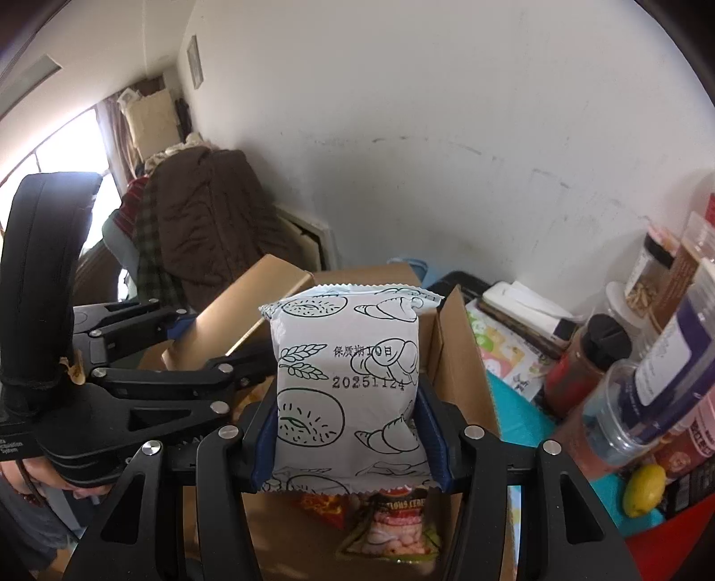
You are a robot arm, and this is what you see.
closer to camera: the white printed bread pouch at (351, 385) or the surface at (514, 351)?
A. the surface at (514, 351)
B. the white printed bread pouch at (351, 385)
B
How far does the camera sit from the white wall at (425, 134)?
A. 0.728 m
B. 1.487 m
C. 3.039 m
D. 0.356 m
D
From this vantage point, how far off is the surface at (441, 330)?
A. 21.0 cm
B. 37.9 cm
A
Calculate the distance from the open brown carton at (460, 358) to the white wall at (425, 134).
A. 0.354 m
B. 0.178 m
A
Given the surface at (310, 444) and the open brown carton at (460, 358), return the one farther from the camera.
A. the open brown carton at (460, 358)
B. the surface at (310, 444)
A
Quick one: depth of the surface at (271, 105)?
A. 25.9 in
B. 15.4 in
A
